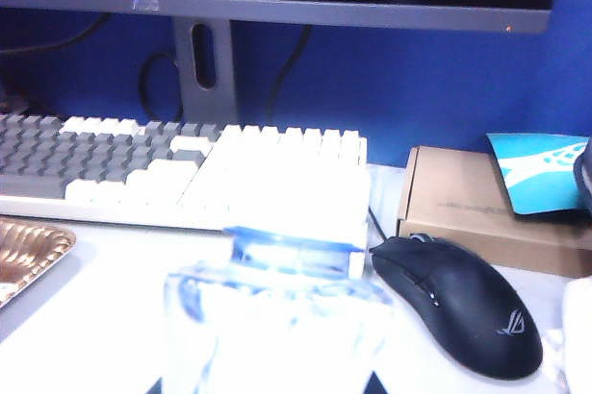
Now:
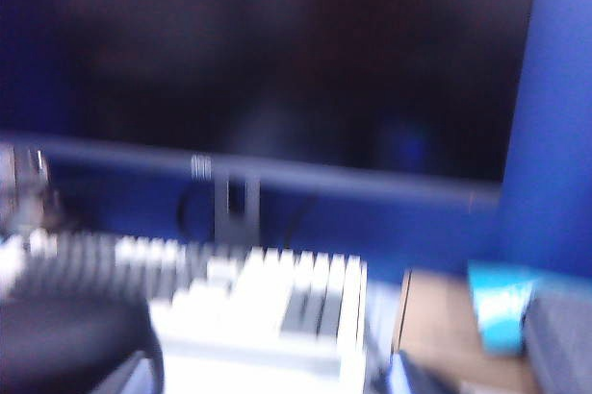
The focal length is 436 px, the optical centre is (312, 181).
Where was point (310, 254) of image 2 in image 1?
[298, 128]
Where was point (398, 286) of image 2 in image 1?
[402, 168]
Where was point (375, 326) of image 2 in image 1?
[376, 209]
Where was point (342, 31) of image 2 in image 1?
out of view
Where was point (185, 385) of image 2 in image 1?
[144, 274]
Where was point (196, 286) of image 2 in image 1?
[157, 162]
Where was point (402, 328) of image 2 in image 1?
[411, 204]
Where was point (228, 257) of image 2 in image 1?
[198, 132]
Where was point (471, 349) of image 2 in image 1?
[496, 224]
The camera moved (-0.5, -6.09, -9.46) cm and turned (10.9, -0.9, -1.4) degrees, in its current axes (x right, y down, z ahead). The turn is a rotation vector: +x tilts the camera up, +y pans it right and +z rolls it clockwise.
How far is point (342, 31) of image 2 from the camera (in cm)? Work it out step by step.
In image 1: out of view, so can't triangulate
Depth ~ 40.7 cm
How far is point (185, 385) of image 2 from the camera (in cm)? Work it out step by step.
In image 1: (144, 274)
Lens distortion: small
Corrected for the turn = (144, 274) rotated by (-10.9, 0.9, 1.4) degrees = (139, 360)
Shift in x = 139 - 185 = -46 px
Pixels from centre = 139 - 312 = -173 px
Depth = (focal length * move right - pixels from centre * move ahead) / shift = (436 * (-0.5) - (-173) * (-9.46)) / (-46) = (-218 - 1636.58) / (-46) = -1854.58 / (-46) = 40.3 cm
